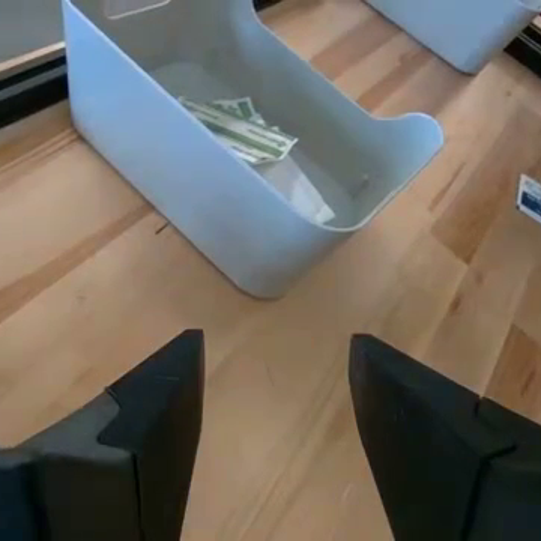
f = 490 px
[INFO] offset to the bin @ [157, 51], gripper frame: Left: 2.7 inches, up: 3.4 inches and forward: 10.5 inches.
